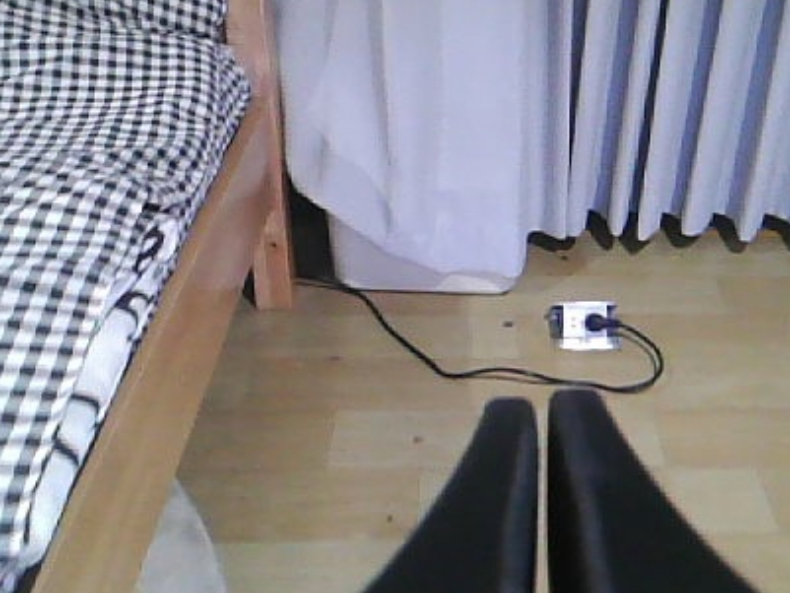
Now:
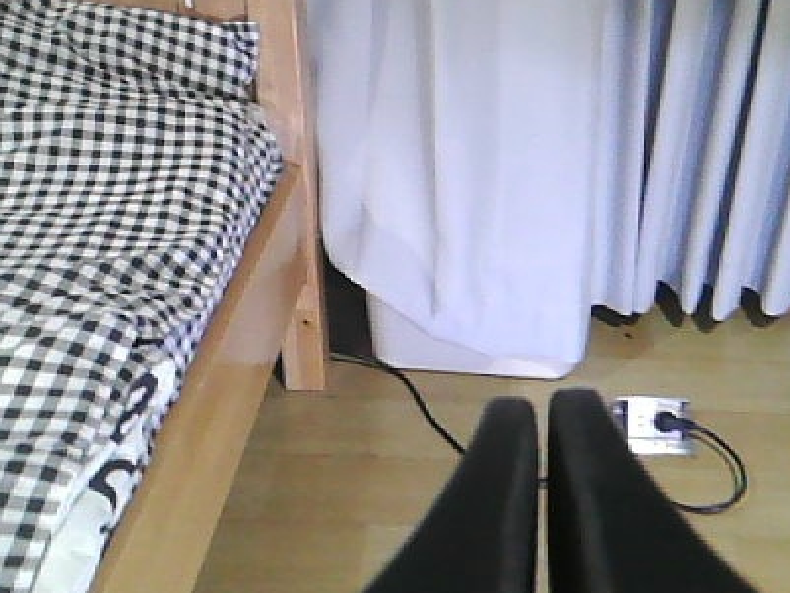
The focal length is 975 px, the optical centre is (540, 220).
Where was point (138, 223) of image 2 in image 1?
[135, 128]
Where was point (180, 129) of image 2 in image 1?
[164, 56]
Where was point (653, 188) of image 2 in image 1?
[581, 118]
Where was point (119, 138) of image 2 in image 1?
[112, 64]
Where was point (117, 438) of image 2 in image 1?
[136, 271]
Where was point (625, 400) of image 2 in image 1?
[560, 306]
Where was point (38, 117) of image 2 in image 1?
[41, 46]
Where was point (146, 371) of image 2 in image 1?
[155, 226]
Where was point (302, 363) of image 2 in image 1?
[271, 282]
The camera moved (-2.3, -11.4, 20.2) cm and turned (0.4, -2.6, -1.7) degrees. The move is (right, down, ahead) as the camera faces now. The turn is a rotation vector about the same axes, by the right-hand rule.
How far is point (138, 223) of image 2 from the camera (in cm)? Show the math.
In image 1: (135, 128)
Lens distortion: small
With the camera's turn undone = (135, 128) rotated by (-0.4, 2.6, 1.7) degrees = (189, 125)
Parallax in y = 125 - 223 = -98 px
Pixels from centre = 125 - 220 = -95 px
Depth = (focal length × move down - pixels from centre × move ahead) / parallax = (975 × (-11.4) - (-95) × 20.2) / (-98) = (-11115 - (-1919)) / (-98) = -9196 / (-98) = 93.8 cm
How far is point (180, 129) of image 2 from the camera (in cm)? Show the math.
In image 1: (164, 56)
Lens distortion: small
With the camera's turn undone = (164, 56) rotated by (-0.4, 2.6, 1.7) degrees = (219, 55)
Parallax in y = 55 - 129 = -74 px
Pixels from centre = 55 - 220 = -165 px
Depth = (focal length × move down - pixels from centre × move ahead) / parallax = (975 × (-11.4) - (-165) × 20.2) / (-74) = (-11115 - (-3333)) / (-74) = -7782 / (-74) = 105.2 cm
